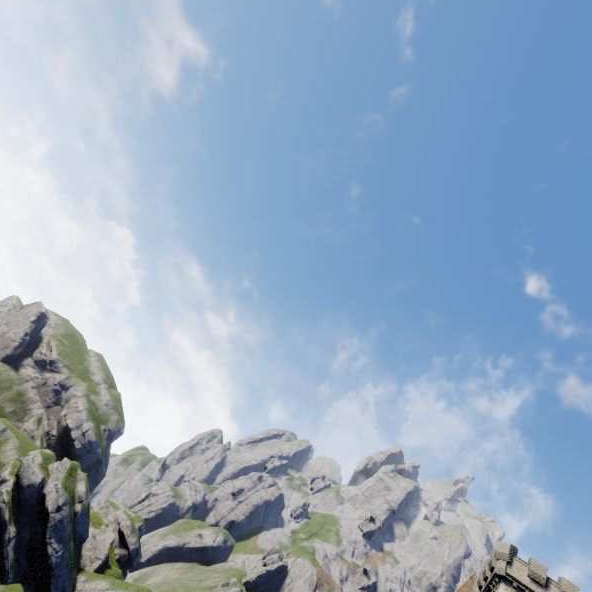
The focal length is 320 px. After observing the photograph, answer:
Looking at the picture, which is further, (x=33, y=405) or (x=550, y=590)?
(x=33, y=405)

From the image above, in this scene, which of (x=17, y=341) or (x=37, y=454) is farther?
(x=17, y=341)

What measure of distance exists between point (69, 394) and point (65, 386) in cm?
192

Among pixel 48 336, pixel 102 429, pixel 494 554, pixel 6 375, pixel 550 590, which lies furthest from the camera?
pixel 48 336

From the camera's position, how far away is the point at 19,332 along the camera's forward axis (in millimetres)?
67080

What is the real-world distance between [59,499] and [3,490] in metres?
6.55

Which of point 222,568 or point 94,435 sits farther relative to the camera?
point 222,568

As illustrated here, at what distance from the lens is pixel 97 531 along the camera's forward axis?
48659 mm

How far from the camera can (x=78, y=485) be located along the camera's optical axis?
45.0 m

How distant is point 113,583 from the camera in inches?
1707

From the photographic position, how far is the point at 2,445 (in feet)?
165

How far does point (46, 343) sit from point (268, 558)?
71.0 meters

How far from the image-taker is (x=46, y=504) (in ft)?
134

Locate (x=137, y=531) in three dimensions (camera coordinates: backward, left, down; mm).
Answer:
(-53856, 26473, 39514)

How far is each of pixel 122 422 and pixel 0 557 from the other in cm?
3877

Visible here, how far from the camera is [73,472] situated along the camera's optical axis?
4567cm

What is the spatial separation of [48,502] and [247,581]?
50.7 meters

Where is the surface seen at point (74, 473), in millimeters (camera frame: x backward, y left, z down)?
(-45791, 31380, 25267)

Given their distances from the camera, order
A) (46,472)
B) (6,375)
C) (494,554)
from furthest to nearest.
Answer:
(6,375) > (46,472) > (494,554)

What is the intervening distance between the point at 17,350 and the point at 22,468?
33214mm

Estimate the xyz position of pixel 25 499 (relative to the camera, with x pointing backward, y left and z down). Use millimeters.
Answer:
(-40984, 34243, 25867)

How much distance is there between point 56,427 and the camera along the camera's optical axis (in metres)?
64.1

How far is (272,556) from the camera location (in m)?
76.3
